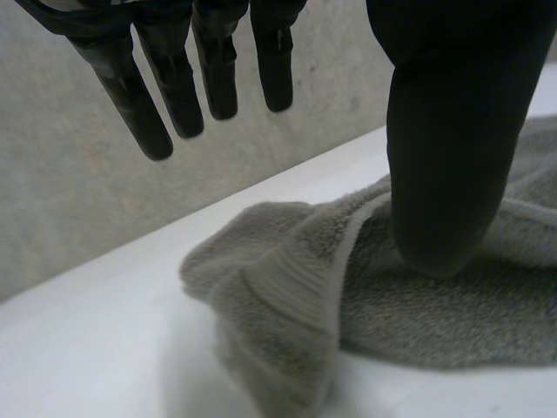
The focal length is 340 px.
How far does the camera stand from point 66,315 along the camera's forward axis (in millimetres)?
445

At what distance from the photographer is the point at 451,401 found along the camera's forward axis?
222mm

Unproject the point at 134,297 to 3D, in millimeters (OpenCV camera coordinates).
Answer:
(-186, 110, 438)

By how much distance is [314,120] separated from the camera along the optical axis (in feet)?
2.33

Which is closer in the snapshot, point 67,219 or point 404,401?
point 404,401

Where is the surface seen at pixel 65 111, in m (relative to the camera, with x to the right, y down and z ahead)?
(-0.342, -0.160, 0.543)

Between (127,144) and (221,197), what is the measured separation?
19.0 centimetres

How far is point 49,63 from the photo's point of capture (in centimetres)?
52.2

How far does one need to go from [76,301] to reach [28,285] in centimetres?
16.7

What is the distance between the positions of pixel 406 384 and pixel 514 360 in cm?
7.4

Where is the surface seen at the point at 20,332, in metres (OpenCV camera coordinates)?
(-0.339, 0.158, 0.443)

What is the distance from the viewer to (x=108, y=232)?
0.60 meters

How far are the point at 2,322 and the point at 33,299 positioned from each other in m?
0.05

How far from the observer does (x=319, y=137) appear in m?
0.72

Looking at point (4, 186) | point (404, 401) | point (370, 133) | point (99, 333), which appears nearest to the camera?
point (404, 401)

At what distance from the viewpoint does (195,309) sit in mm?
378

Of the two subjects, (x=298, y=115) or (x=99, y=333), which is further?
(x=298, y=115)

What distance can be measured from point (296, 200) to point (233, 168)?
173mm

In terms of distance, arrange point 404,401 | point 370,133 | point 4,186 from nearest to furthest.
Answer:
1. point 404,401
2. point 4,186
3. point 370,133

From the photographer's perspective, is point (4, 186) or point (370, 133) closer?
point (4, 186)

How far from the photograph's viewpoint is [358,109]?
74.4 cm

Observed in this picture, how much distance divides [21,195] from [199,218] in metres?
0.28

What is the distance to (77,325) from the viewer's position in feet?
1.37
